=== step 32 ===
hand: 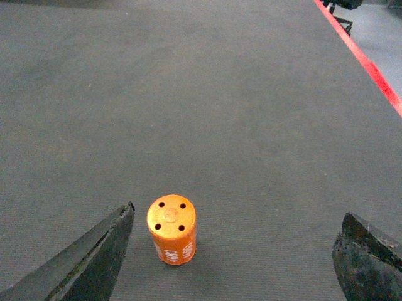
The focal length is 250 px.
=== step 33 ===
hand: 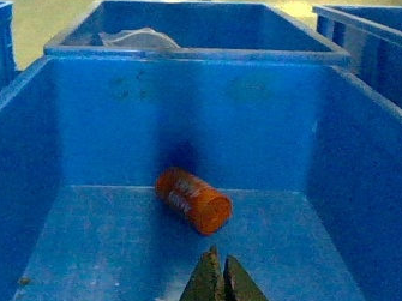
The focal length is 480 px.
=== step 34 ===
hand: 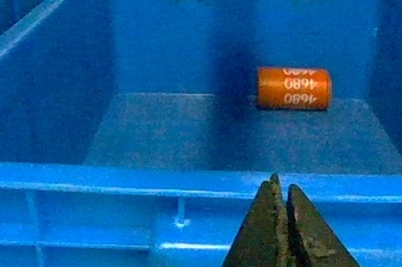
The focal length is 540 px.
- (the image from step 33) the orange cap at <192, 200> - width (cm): 4.1
